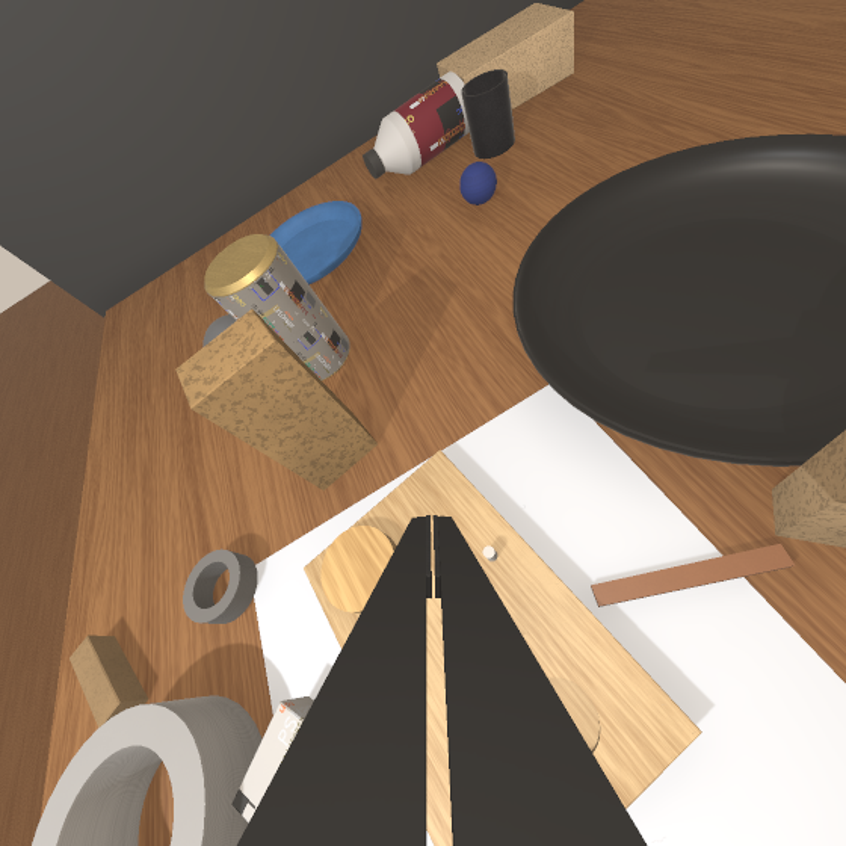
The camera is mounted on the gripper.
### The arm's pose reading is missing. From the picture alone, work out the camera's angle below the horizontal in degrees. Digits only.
55

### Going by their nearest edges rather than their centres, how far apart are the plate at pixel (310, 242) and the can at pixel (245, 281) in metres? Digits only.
0.08

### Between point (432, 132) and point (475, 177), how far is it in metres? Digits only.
0.13

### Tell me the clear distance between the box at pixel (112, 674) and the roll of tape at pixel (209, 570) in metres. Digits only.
0.06

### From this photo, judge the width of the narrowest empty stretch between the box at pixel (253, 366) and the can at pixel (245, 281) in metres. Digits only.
0.06

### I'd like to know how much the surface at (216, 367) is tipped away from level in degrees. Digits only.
0

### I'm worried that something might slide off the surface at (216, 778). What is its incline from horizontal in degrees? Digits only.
90

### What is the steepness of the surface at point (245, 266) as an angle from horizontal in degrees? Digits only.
1

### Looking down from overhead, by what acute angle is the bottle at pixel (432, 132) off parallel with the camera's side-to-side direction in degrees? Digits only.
32

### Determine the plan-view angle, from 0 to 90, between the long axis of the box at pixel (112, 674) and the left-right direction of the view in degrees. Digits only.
35

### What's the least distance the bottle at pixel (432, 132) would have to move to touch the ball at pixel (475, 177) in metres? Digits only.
0.10

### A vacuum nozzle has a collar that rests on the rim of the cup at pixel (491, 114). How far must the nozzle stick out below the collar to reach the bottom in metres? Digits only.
0.06

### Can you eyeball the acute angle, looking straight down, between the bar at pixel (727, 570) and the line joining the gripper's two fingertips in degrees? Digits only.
9

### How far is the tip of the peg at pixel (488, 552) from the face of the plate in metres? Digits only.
0.01

